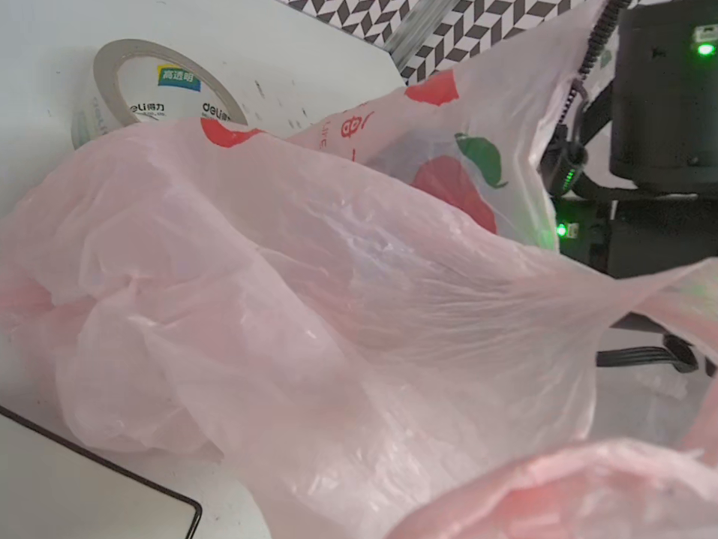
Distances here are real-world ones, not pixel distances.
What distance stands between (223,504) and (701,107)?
0.275 meters

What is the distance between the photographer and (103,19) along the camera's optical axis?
0.403 metres

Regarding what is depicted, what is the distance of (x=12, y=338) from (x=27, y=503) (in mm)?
73

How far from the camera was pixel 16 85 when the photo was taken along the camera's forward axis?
1.034 feet

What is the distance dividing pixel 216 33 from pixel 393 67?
14.75 inches

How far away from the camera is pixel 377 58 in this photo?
2.516 ft

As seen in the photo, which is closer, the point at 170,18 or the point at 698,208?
the point at 698,208

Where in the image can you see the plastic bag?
(278,312)

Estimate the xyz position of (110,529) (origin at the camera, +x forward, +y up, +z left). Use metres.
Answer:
(0.219, -0.111, 0.112)

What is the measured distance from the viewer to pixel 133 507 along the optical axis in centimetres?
23.0

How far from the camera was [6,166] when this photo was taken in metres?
0.282

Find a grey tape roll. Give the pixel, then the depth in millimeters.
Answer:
(152, 85), 358 millimeters

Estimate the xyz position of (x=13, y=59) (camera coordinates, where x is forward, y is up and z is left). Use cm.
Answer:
(32.4, 12.5, 22.2)

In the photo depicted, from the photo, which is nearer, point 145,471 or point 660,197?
point 660,197

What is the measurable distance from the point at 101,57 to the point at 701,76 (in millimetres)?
318

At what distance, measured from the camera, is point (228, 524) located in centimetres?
25.8

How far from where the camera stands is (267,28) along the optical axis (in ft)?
1.922

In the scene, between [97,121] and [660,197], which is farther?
[97,121]

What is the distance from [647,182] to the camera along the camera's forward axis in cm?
21.2
